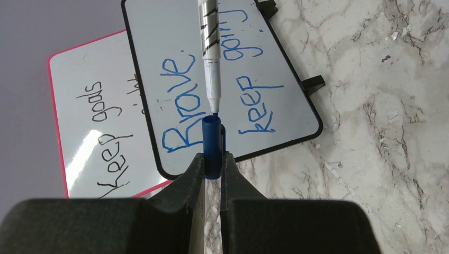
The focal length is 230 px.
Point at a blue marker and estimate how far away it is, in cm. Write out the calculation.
Position in the image: (214, 132)
Edge pixels: (212, 115), (216, 178)
Span in the image = √((216 - 212)² + (178 - 115)²) = 63 px
Actual span ≈ 3.8 cm
Distance from the camera = focal length × actual span / span in the image = 230 × 3.8 / 63 = 13.9 cm
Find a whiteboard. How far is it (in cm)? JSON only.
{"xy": [270, 118], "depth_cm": 28.8}
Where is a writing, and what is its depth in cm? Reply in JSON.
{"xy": [94, 97], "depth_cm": 48.6}
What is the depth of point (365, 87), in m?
0.276
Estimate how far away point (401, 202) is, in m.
0.245
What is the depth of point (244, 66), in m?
0.316
